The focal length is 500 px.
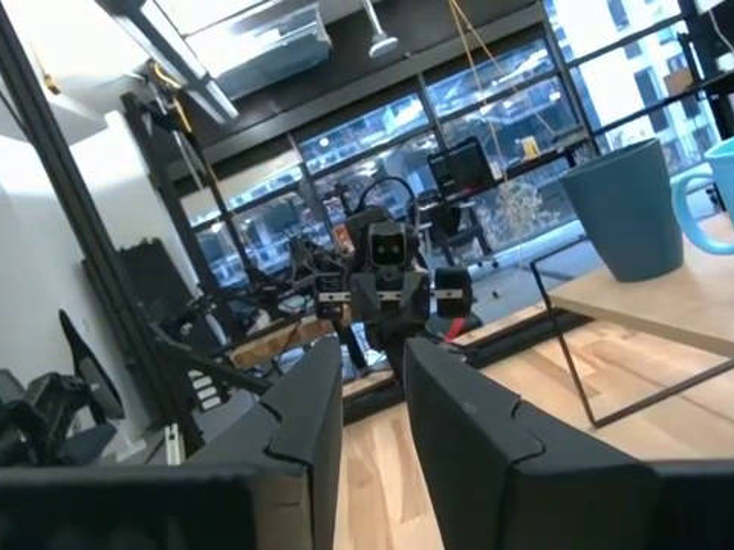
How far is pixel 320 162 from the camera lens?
442.9 centimetres

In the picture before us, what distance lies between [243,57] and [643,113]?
3.347 m

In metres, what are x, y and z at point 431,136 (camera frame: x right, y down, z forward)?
(0.569, -1.227, 4.451)

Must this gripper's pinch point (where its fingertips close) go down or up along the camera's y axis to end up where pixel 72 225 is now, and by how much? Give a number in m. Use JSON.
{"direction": "up", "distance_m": 0.093}

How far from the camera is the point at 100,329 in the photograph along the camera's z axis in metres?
4.318

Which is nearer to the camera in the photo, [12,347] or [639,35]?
[12,347]

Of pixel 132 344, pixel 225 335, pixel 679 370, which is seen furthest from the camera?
pixel 225 335

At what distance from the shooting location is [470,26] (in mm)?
4436

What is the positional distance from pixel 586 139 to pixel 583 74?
556mm

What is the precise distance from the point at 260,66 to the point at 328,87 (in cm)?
62.3

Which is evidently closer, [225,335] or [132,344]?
[132,344]

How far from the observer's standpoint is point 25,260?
3638mm

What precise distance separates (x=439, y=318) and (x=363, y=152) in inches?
157.90

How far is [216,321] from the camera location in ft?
7.441

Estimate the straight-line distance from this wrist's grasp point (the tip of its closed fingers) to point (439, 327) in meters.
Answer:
0.512

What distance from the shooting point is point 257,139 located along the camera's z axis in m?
4.383

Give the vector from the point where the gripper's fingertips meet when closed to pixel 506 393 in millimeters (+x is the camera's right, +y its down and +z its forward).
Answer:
(18, 1, -28)

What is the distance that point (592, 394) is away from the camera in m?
0.570

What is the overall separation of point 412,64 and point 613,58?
1699 mm

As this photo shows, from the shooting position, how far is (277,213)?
4.408 metres

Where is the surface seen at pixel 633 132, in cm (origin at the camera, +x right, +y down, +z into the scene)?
(226.0, -121.6, 433.7)

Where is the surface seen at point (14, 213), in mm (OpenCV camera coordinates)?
(-2688, -473, 3610)

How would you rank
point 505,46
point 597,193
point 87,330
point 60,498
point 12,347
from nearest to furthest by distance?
point 60,498
point 597,193
point 12,347
point 87,330
point 505,46

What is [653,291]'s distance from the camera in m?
0.385

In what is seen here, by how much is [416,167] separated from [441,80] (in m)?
0.799

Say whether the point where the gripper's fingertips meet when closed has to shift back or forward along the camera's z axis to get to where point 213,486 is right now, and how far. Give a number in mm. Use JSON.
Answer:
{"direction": "back", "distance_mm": 76}

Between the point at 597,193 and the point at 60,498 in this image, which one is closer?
the point at 60,498
